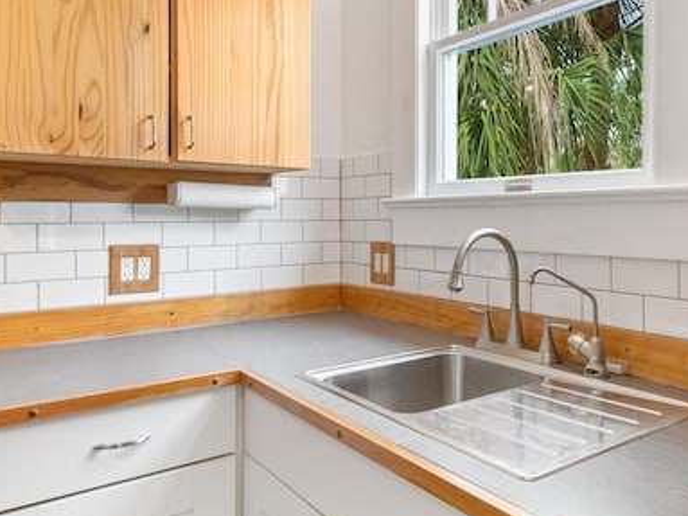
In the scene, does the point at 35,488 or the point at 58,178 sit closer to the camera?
the point at 35,488

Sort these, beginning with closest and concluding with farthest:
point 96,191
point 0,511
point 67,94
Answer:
1. point 0,511
2. point 67,94
3. point 96,191

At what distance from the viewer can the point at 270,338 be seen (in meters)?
1.71

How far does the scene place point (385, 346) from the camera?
156cm

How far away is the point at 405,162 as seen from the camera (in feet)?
6.03

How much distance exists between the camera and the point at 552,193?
132 centimetres

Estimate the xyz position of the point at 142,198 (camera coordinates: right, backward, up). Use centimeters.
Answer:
(-55, -178, 17)

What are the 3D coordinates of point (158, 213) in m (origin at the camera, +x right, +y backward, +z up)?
(-0.52, -1.84, 0.14)

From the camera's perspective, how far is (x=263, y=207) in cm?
193

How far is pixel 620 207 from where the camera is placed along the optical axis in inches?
47.1

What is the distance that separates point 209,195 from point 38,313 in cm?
51

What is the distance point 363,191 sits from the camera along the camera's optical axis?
2063 millimetres

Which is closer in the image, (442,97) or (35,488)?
(35,488)

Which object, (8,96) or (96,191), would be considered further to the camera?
(96,191)

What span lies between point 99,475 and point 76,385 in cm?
18

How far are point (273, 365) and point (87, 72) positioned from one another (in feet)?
2.60

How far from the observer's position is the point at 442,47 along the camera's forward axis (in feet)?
5.72

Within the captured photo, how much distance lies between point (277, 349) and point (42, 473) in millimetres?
533

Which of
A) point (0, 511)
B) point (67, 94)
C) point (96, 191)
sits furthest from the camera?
point (96, 191)

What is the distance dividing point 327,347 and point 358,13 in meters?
1.17

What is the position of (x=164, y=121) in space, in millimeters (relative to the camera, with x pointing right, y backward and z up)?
(-438, -1554, 343)

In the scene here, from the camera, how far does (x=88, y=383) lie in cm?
132

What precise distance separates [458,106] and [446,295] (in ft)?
1.88
